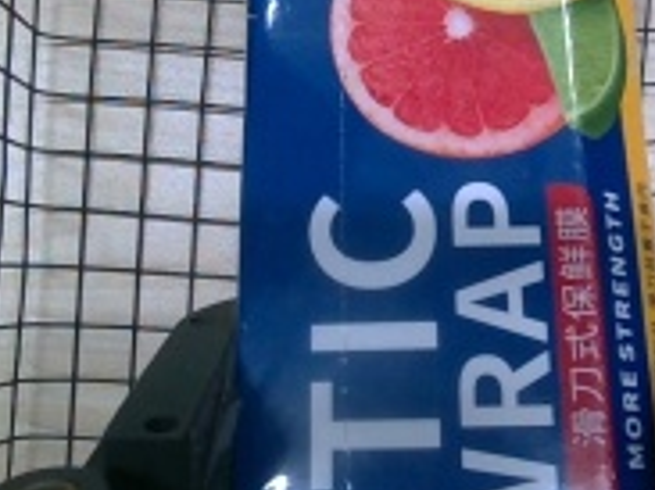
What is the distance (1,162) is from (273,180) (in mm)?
111

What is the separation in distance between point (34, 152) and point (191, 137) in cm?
3.6

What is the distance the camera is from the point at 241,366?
3.03 inches

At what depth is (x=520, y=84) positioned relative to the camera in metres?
0.082

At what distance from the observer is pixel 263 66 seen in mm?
85

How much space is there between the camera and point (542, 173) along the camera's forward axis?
0.260 ft

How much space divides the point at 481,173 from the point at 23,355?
0.137 metres

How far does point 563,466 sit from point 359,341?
0.023 metres

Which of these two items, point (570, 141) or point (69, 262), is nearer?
point (570, 141)

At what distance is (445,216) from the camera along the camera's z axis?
78mm

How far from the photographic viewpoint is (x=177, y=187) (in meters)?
0.184

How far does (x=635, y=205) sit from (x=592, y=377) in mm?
19

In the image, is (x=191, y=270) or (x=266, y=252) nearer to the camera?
(x=266, y=252)

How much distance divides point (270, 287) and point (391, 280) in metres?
0.012

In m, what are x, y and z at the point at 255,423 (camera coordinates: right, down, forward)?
(-0.007, 0.017, 0.075)

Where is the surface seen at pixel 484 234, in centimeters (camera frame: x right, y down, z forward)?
(1.6, -0.1, 7.8)

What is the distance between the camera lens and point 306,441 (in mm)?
73

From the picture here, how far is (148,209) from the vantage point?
184 mm

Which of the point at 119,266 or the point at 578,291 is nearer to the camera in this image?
the point at 578,291

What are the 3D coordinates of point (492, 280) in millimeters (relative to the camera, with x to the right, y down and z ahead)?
(16, 4, 76)

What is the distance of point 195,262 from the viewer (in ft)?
0.603
